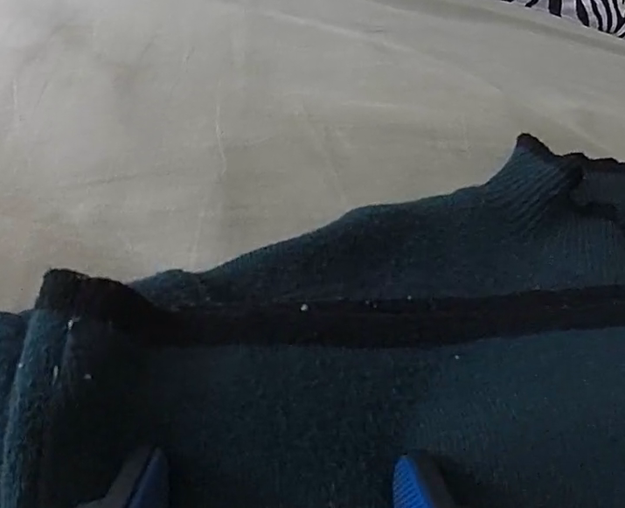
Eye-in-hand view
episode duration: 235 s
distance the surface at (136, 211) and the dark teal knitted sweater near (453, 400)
~11.7 centimetres
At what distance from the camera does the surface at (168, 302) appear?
Around 13.6 centimetres.
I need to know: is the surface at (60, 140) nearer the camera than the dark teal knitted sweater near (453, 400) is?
nope
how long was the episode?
235 s
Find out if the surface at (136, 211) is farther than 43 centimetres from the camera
nope
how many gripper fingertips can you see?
There are two gripper fingertips in view.
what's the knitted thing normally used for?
It's normally worn to keep warm.
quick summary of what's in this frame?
A dark teal knitted garment with black trim lies on a beige sheet, with two blue-tipped gripper fingers at the bottom edge and a bit of black and white striped material in the top right corner.
